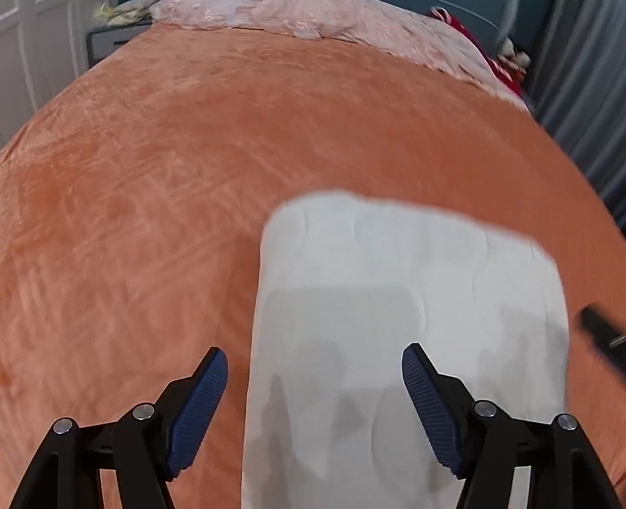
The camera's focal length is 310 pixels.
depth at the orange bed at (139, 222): 0.317 m
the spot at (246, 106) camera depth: 0.515 m
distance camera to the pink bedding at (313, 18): 0.929 m
